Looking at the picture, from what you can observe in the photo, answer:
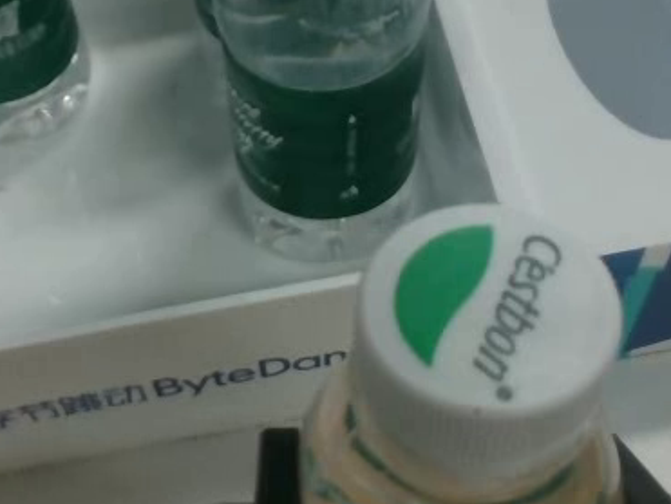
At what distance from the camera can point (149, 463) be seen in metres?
0.348

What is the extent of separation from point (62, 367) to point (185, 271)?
0.095 meters

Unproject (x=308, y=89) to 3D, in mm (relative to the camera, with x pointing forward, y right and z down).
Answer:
(301, -7, -45)

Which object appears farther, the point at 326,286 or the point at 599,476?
the point at 326,286

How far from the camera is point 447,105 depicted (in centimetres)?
33.8

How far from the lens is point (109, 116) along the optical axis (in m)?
0.421

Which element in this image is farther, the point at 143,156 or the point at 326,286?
the point at 143,156

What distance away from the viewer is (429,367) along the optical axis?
0.129 meters

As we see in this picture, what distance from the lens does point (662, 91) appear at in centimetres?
32.6

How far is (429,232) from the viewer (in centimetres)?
14.3

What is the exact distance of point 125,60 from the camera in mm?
436

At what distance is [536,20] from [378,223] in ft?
0.259

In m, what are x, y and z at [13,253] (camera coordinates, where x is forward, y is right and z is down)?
(0.391, -0.117, 0.001)

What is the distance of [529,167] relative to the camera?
31.2 centimetres

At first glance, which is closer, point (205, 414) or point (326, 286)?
point (326, 286)

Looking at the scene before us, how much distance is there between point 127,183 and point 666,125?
0.626 feet

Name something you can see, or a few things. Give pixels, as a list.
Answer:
- water bottle (471, 472)

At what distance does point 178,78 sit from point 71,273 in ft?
0.309
